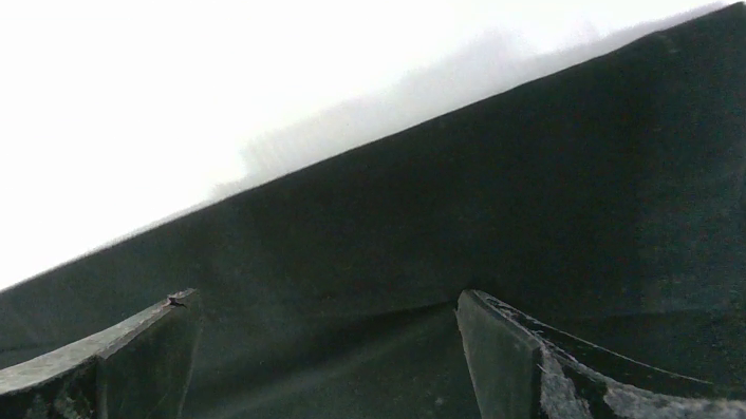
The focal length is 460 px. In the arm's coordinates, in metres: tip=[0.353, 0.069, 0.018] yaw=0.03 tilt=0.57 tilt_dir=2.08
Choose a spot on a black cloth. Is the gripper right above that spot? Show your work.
Black cloth: at (572, 197)
Going straight down, the gripper lands at: (341, 281)
Offset right in the image ≈ 0.069 m
Offset up in the image ≈ 0.036 m
Image right, in the arm's axes = (cos(yaw), sin(yaw)) = (cos(0.03), sin(0.03)) = (1.000, 0.030)
Image up, in the arm's axes = (-sin(yaw), cos(yaw)) = (-0.030, 1.000)
Move = offset right * image right + offset up * image up = 0.069 * (1.000, 0.030) + 0.036 * (-0.030, 1.000) = (0.068, 0.038) m
Target = tip + move = (0.353, 0.069) + (0.068, 0.038) = (0.421, 0.107) m
Length of the move = sqrt(0.068^2 + 0.038^2) = 0.078 m
Lined up (within 0.02 m)? 0.078 >= 0.02, so no
